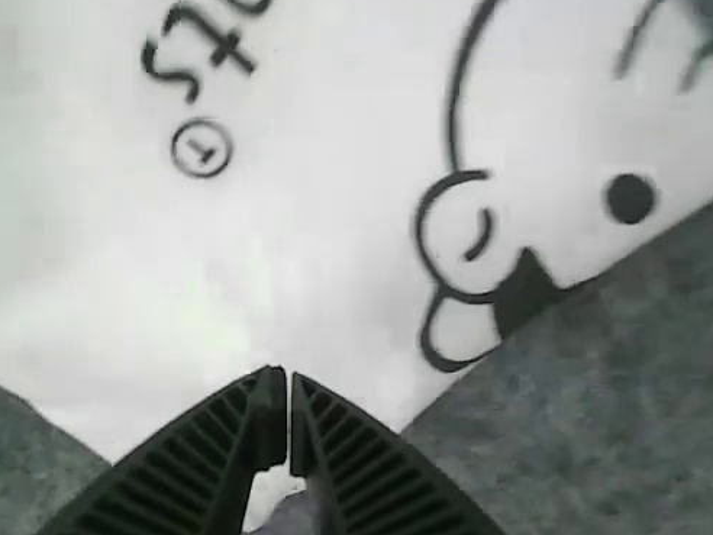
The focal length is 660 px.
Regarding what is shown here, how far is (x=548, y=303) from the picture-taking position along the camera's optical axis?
6.78 inches

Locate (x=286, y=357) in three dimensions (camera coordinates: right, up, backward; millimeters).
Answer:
(-19, -24, -175)

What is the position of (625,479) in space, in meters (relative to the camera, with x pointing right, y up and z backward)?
(0.077, -0.061, -0.195)

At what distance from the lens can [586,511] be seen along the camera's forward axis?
200 millimetres

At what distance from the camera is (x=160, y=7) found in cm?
14.2

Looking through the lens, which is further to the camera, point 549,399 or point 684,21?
point 549,399

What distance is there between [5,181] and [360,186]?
0.08 m

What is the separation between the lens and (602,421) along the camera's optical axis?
18.7 centimetres

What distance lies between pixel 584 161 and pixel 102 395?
138mm

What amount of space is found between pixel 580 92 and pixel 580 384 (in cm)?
7.8

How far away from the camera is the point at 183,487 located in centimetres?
9.4

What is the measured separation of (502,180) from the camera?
0.16 metres

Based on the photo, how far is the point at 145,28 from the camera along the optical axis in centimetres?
14.3

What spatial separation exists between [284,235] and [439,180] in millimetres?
40

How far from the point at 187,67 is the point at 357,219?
0.174ft

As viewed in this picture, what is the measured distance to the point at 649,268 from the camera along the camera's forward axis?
0.17 meters

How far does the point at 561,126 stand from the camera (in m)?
0.15

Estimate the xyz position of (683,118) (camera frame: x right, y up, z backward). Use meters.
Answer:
(0.073, 0.034, -0.155)

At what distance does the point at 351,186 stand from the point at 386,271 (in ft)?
0.08
